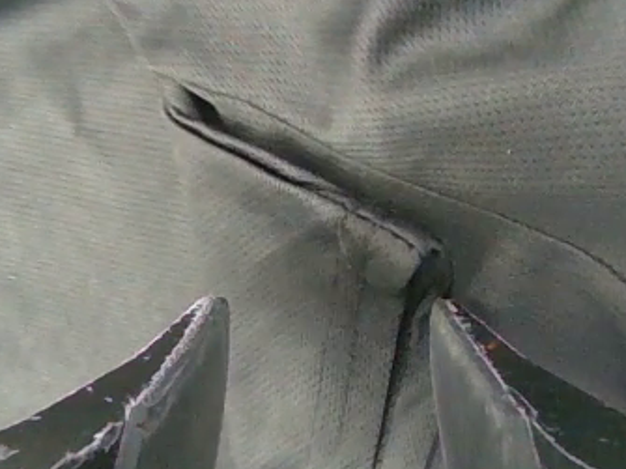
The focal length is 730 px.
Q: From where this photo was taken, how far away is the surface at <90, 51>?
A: 17.9 centimeters
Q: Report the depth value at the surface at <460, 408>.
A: 11.9 centimeters
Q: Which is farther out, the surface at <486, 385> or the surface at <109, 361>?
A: The surface at <109, 361>
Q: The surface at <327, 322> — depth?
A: 16.3 centimeters
